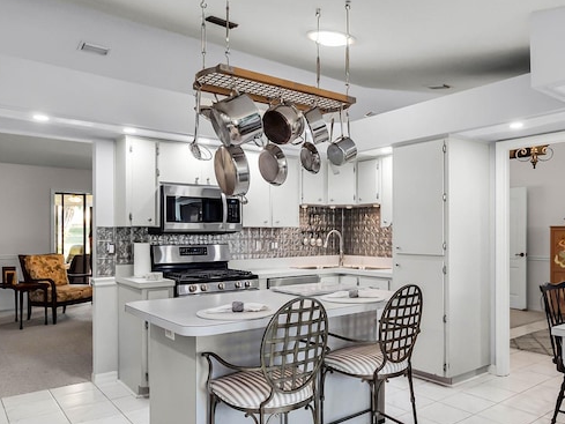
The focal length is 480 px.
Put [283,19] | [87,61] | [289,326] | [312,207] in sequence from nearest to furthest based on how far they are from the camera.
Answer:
[289,326] → [283,19] → [87,61] → [312,207]

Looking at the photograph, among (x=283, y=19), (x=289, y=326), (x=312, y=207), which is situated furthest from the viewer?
(x=312, y=207)

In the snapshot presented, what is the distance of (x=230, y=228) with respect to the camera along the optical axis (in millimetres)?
4889

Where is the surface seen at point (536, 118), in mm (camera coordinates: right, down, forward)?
(1909, -703, 3478)

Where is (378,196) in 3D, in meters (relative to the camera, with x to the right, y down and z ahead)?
(1.07, -0.17, 5.24)

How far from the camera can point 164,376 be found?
8.82ft

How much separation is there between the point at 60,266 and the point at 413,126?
609cm

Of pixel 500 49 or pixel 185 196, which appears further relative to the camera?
pixel 185 196

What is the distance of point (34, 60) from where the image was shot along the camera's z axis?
12.3ft

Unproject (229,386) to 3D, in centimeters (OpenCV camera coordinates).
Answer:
(-25, 84, 228)

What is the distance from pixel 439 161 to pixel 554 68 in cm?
151

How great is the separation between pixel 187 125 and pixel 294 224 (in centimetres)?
175

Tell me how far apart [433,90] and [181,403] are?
397 cm

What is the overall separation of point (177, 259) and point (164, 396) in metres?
2.12

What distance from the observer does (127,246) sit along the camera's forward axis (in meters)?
4.64

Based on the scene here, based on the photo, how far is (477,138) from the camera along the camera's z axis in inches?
164

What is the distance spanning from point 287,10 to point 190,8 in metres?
0.66

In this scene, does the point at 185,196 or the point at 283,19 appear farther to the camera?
the point at 185,196

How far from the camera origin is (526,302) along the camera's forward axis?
725 centimetres

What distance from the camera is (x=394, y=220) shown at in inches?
178

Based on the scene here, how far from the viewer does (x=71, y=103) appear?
12.1 ft

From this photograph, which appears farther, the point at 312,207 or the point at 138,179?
the point at 312,207

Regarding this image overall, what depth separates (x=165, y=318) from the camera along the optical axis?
2.38 m
